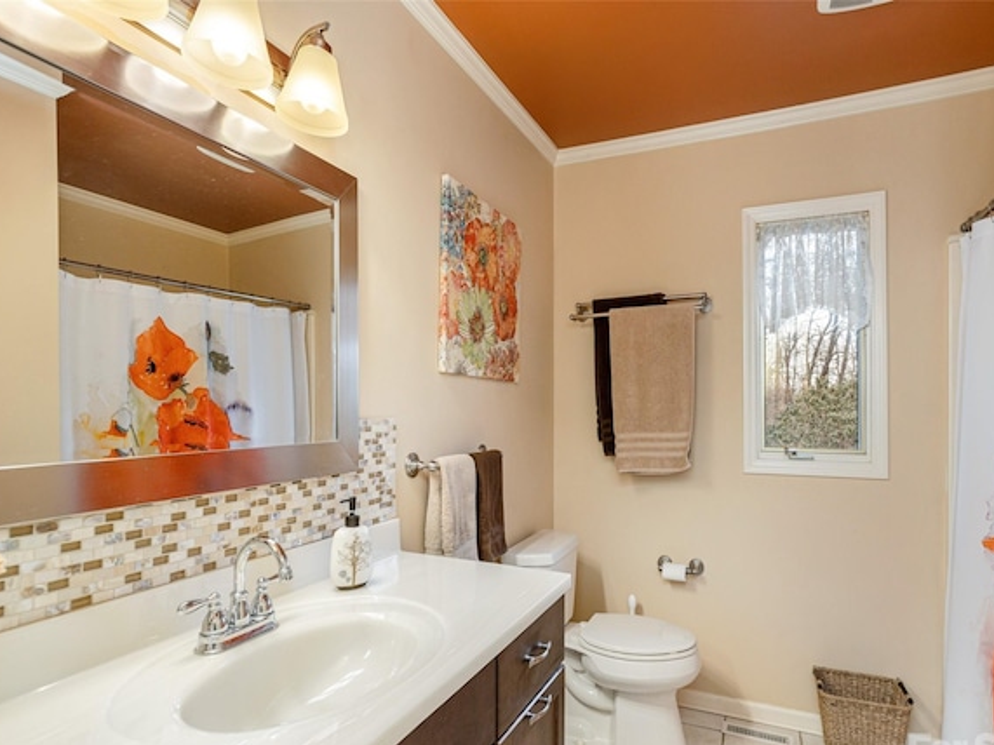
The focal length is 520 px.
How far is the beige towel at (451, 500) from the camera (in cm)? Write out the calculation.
Opposite edges: (450, 454), (451, 557)
True size ≈ 30.0 cm
Size in pixels = √((451 − 450)² + (557 − 454)²) = 103 px
Depth = focal length × true size ÷ size in pixels = 520 × 30.0 ÷ 103 = 151.5 cm
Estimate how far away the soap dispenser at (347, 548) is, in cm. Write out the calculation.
Opposite edges: (350, 497), (350, 589)
True size ≈ 20.4 cm
Size in pixels = 589 − 497 = 92 px
Depth = focal length × true size ÷ size in pixels = 520 × 20.4 ÷ 92 = 115.3 cm
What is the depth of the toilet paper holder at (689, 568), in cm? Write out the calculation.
Opposite edges: (657, 564), (704, 569)
True size ≈ 20.6 cm
Size in pixels = √((704 − 657)² + (569 − 564)²) = 47 px
Depth = focal length × true size ÷ size in pixels = 520 × 20.6 ÷ 47 = 227.9 cm
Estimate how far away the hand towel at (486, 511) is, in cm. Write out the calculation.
Opposite edges: (484, 446), (492, 562)
True size ≈ 37.4 cm
Size in pixels = √((492 − 484)² + (562 − 446)²) = 116 px
Depth = focal length × true size ÷ size in pixels = 520 × 37.4 ÷ 116 = 167.7 cm
